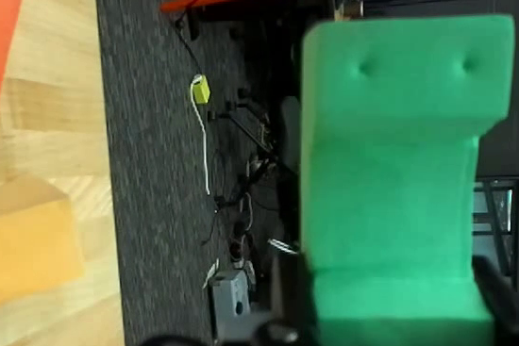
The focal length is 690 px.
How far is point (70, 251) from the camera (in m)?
0.302
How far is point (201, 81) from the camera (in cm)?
376.6
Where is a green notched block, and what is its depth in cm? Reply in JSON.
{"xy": [404, 76], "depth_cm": 13.9}
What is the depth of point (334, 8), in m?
3.640
